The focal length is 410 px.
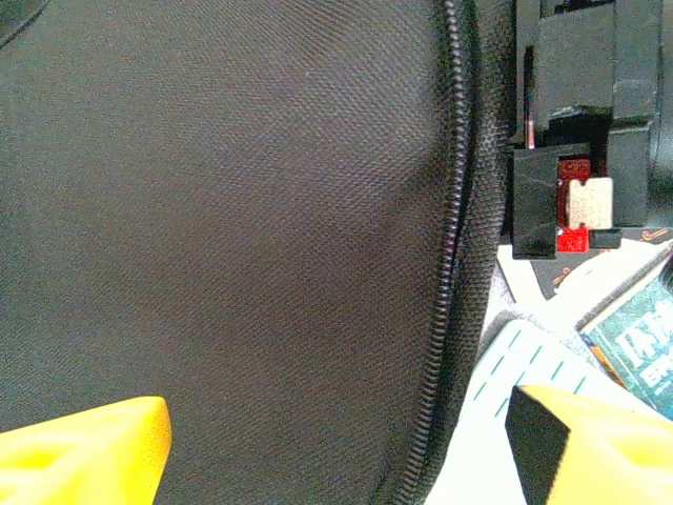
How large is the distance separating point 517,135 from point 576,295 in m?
0.257

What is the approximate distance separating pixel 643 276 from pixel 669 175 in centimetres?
27.6

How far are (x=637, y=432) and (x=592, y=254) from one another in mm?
276

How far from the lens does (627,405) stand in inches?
11.59

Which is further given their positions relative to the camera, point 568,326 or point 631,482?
point 568,326

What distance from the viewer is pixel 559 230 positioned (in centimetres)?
9.0

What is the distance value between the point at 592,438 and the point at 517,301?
25.1 centimetres

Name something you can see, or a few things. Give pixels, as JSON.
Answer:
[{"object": "zip", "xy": [447, 263]}]

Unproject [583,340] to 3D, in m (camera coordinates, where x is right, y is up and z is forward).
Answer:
(0.184, -0.063, 0.299)

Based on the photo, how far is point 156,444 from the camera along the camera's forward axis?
8.8 cm

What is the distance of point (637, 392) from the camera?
0.296m

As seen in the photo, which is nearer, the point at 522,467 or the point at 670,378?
the point at 522,467

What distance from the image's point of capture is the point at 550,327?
29.8 cm

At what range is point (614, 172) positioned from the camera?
7.9 centimetres

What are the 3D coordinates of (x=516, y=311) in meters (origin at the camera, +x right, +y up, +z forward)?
(0.134, -0.042, 0.298)

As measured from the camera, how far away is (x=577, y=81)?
0.077 meters

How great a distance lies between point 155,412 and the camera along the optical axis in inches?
3.44

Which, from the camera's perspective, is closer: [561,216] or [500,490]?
[561,216]
